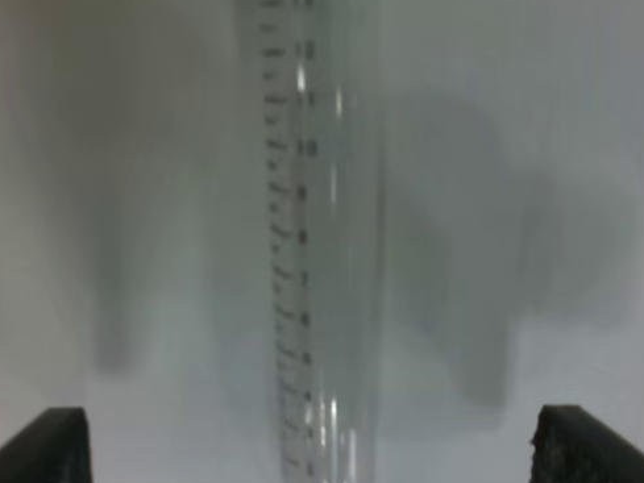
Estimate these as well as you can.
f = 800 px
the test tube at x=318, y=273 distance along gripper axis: 2.6 cm
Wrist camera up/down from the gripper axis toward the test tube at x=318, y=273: Up
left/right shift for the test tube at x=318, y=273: Right 0.4 cm
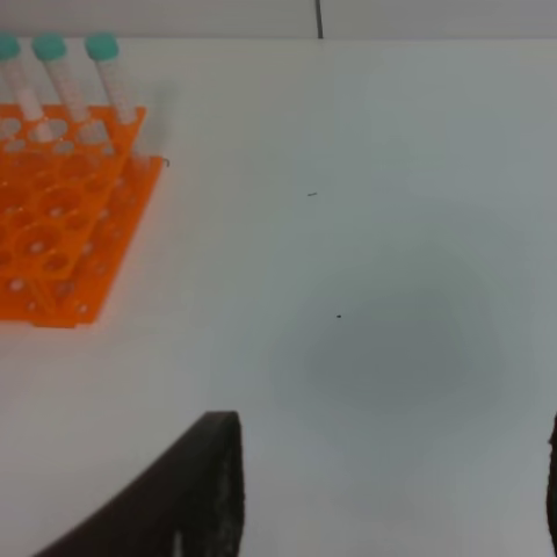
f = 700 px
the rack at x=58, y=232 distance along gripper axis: 32.2 cm
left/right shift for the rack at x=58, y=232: Left 18.6 cm
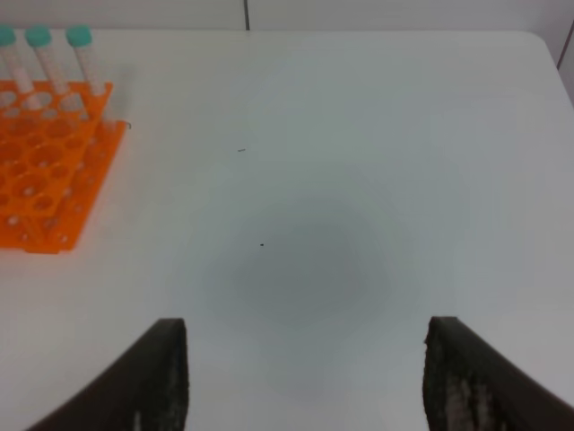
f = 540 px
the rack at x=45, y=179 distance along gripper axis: 32.2 cm
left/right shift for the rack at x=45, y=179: Left 18.6 cm
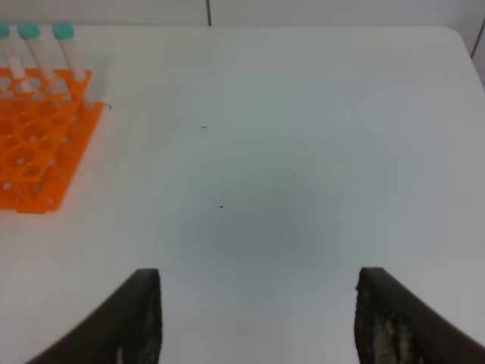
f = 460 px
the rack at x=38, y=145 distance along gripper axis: 32.9 cm
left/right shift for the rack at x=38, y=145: Left 18.8 cm
